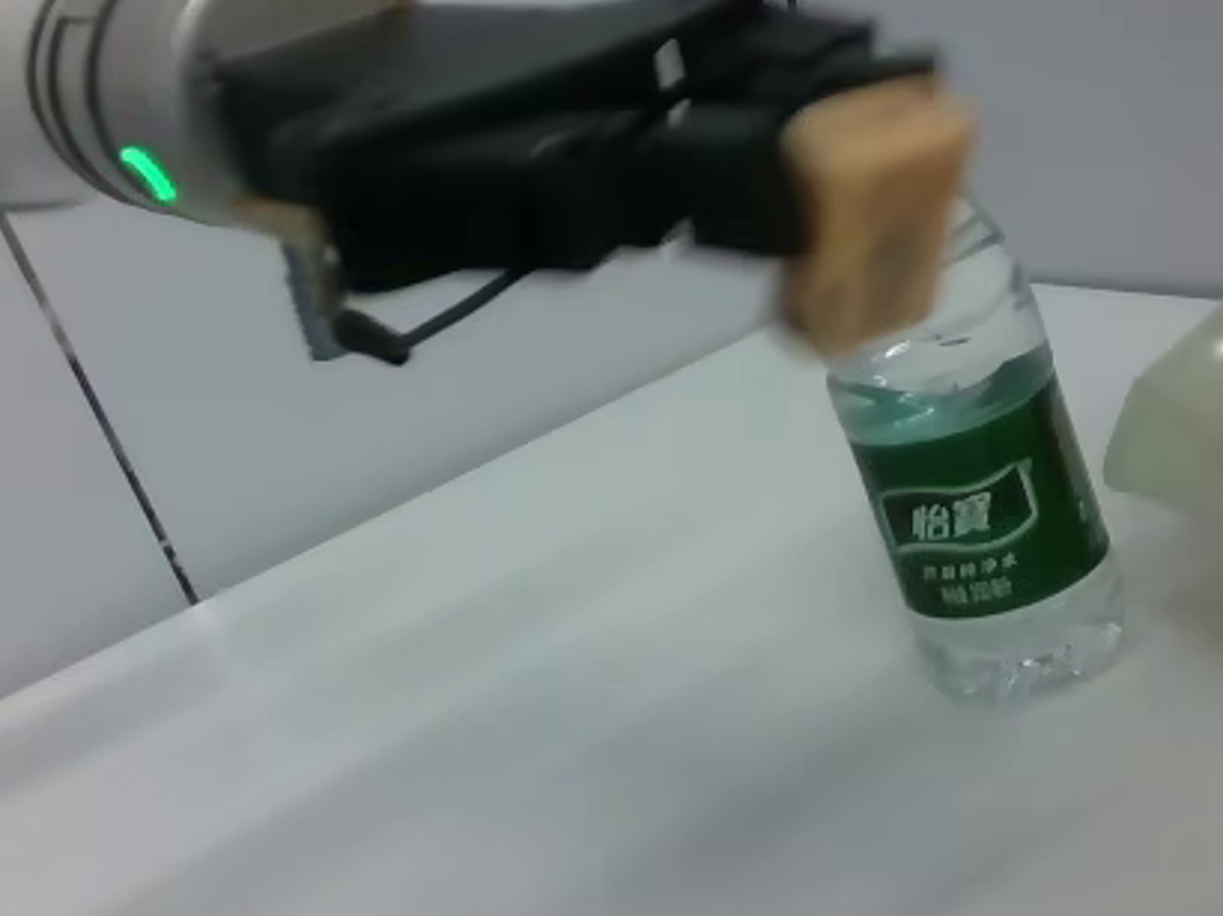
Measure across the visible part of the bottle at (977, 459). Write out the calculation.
True size ≈ 5.5 cm
Edge pixels: (871, 495), (1069, 429)
Size in pixels = √((1069 - 871)² + (495 - 429)²) = 209 px
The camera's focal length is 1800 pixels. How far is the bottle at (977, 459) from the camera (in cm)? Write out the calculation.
Depth = focal length × true size / size in pixels = 1800 × 5.5 / 209 = 47.4 cm
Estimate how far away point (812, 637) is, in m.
0.586
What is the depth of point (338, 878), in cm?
54.7
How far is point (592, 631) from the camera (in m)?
0.656
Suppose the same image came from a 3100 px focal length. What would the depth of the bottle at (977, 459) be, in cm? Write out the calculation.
Depth = focal length × true size / size in pixels = 3100 × 5.5 / 209 = 81.6 cm
